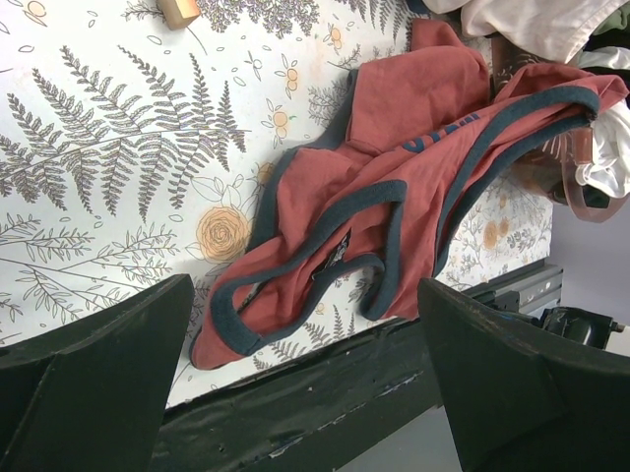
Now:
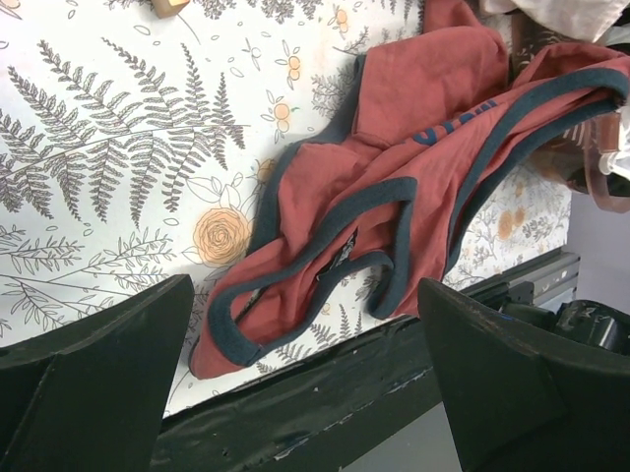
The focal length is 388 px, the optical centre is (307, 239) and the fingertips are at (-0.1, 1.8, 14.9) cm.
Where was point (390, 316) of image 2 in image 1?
[381, 317]
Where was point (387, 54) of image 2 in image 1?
[378, 69]
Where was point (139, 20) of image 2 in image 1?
[152, 31]
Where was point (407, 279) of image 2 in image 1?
[397, 281]
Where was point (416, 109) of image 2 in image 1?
[405, 120]
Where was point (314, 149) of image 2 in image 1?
[311, 154]
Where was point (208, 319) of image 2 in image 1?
[210, 308]
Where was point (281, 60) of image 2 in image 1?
[280, 72]
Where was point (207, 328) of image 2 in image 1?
[210, 316]
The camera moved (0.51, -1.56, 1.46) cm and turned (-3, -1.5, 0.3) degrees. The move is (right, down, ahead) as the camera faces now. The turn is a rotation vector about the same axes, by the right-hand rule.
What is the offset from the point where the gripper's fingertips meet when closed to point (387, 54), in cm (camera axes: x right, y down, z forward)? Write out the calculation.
In image 1: (378, 69)
Lens distortion: small
Corrected for the turn = (378, 69) rotated by (3, 1.5, -0.3) degrees = (389, 43)
Shift in y = 43 - 54 = -11 px
Pixels from centre = 43 - 239 = -196 px
Depth = (focal length · move down - pixels from centre · move ahead) / shift = (388 · (-1.56) - (-196) · 1.46) / (-11) = (-605.28 - (-286.16)) / (-11) = -319.12 / (-11) = 29.0 cm
Right of the camera ≈ 6.1 cm
Down from the camera ≈ -14.0 cm
Offset = (right, down, depth) - fingertips = (6.1, -14.0, 29.0) - (-0.1, 1.8, 14.9) = (6.2, -15.8, 14.1) cm
Would the fingertips close on that exact spot? no
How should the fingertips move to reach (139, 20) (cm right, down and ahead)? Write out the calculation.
In image 1: (152, 31)
Lens distortion: small
Corrected for the turn = (152, 31) rotated by (3, 1.5, -0.3) degrees = (158, 7)
Shift in x = 158 - 139 = 19 px
Pixels from centre = 158 - 307 = -149 px
Depth = (focal length · move right - pixels from centre · move ahead) / shift = (388 · 0.51 - (-149) · 1.46) / 19 = (197.88 - (-217.54)) / 19 = 415.42 / 19 = 21.9 cm
Right of the camera ≈ -9.6 cm
Down from the camera ≈ -12.6 cm
Offset = (right, down, depth) - fingertips = (-9.6, -12.6, 21.9) - (-0.1, 1.8, 14.9) = (-9.5, -14.4, 7.0) cm
Would the fingertips close on that exact spot? no
